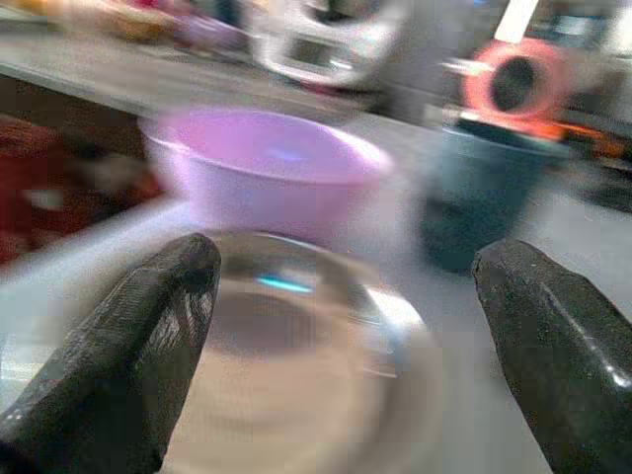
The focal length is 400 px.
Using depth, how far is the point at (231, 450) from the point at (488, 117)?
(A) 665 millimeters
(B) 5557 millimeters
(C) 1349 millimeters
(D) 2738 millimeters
(A)
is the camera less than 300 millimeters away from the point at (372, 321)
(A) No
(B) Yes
(B)
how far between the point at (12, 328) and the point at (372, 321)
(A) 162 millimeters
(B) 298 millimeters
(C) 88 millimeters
(A)
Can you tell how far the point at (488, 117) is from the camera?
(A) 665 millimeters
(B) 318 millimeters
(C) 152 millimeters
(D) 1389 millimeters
(A)
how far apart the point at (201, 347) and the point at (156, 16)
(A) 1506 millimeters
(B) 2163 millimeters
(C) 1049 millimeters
(C)
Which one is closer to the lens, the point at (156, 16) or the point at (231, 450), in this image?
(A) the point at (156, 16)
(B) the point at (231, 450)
(B)
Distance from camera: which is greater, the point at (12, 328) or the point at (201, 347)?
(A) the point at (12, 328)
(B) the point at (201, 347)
(A)
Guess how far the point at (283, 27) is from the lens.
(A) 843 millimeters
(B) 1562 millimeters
(A)
